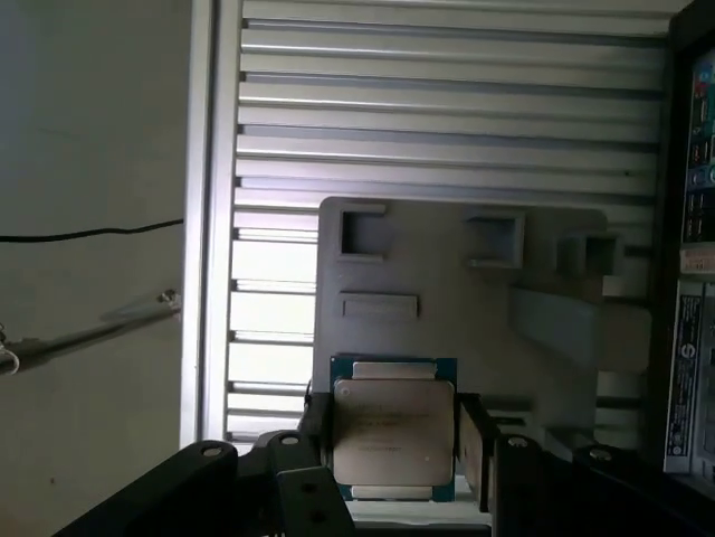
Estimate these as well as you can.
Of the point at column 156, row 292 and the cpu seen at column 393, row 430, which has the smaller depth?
The cpu seen at column 393, row 430
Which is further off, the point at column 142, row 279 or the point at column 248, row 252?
The point at column 142, row 279
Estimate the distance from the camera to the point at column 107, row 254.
About 117.9 cm
